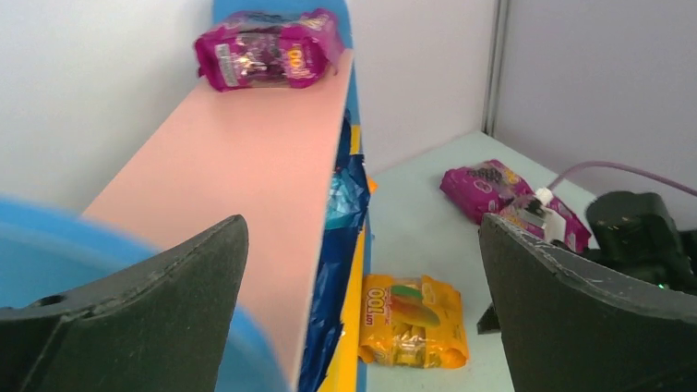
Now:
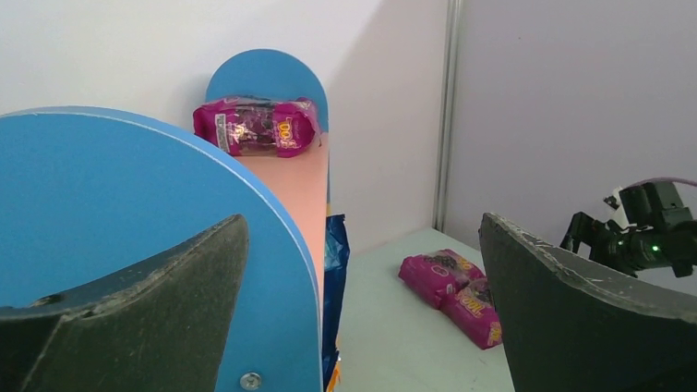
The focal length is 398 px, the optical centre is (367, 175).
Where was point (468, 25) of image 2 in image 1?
out of view
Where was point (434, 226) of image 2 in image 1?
[483, 130]
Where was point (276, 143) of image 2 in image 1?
[286, 74]
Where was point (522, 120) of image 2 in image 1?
[595, 9]
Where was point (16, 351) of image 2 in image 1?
on the gripper
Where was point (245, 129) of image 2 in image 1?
[251, 60]
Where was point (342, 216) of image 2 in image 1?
[361, 156]
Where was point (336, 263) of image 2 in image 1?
[355, 209]
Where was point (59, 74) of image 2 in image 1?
[56, 0]
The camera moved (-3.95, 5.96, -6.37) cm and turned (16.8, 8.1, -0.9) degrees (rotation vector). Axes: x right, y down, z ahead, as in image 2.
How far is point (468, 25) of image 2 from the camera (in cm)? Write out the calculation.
Match in image 1: out of view, so can't triangulate
Estimated depth ≈ 103.7 cm
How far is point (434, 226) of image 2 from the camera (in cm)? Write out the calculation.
Match in image 1: (483, 130)
Lens distortion: small
Without the rotation = (483, 130) rotated by (-16.8, -8.1, 0.9) degrees = (424, 249)
Parallax in y = 249 - 226 = 23 px
Pixels from centre = 249 - 175 = 74 px
Depth = (focal length * move down - pixels from centre * move ahead) / parallax = (398 * 5.96 - 74 * (-6.37)) / 23 = (2372.08 - (-471.38)) / 23 = 2843.46 / 23 = 123.6 cm
